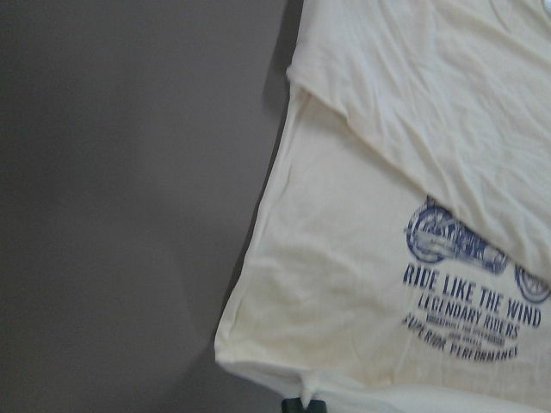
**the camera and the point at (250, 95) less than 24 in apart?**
Yes

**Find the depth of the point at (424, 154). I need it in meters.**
Roughly 0.34 m

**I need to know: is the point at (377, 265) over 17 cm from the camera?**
Yes

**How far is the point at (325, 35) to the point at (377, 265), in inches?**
Roughly 7 in

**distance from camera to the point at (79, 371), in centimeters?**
Roughly 27 cm

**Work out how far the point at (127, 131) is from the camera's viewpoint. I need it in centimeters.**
Roughly 27 cm

